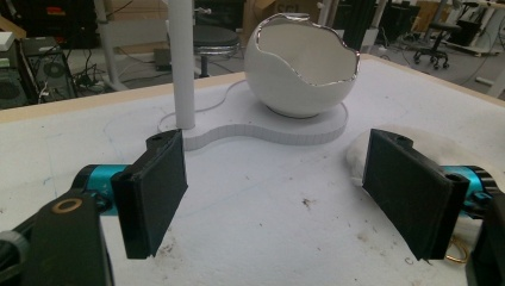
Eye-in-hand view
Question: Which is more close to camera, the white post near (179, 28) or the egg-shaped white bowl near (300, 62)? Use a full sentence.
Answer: Checking the white post near (179, 28) against the egg-shaped white bowl near (300, 62), the one with less depth is the white post.

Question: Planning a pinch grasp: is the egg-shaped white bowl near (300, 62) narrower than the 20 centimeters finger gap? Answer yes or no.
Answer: Yes

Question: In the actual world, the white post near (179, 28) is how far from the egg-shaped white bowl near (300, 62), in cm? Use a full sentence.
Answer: The vector from the white post near (179, 28) to the egg-shaped white bowl near (300, 62) has a length of 18.9 centimeters.

